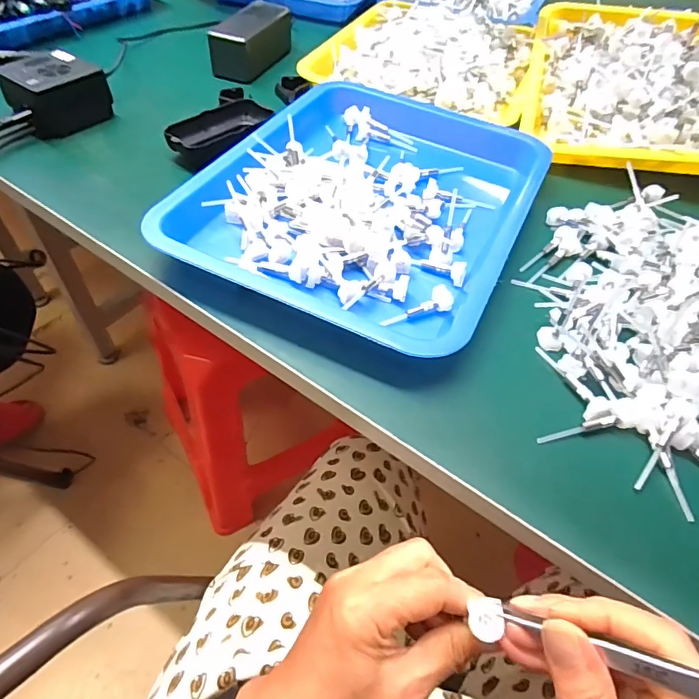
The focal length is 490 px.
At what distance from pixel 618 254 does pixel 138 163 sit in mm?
456

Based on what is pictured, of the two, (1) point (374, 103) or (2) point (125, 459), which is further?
(2) point (125, 459)

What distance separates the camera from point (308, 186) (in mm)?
417

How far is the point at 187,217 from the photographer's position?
0.396m

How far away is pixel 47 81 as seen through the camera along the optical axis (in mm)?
473

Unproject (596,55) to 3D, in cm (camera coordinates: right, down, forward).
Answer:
(28.3, -33.7, 56.1)

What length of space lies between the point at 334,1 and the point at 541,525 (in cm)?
80.7

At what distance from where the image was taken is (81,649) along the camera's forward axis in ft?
2.748

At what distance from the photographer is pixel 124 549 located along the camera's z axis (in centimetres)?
101.8

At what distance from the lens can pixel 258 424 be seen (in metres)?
1.089

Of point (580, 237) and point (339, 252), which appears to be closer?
point (339, 252)

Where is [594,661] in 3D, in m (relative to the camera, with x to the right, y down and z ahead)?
(0.096, 0.122, 0.192)

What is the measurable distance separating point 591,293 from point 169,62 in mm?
576

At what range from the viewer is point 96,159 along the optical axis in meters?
0.489

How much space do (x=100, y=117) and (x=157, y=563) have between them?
88.0 centimetres

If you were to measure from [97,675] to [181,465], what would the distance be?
40.7 cm

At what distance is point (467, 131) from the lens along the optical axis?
1.725 feet

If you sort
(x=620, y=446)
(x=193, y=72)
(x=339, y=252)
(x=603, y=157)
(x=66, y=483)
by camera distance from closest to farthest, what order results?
(x=620, y=446) < (x=339, y=252) < (x=603, y=157) < (x=193, y=72) < (x=66, y=483)

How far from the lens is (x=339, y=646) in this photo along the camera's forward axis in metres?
0.223

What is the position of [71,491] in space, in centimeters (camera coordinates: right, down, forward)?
(-57.9, 29.6, 102.0)

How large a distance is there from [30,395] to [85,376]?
0.122 meters

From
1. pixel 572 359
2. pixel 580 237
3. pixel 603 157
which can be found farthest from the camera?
pixel 603 157

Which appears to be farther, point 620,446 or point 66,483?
point 66,483
